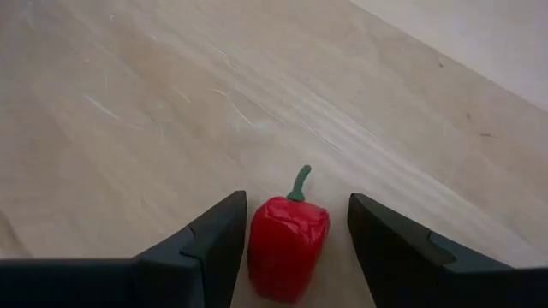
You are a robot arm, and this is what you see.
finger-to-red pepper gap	20 mm
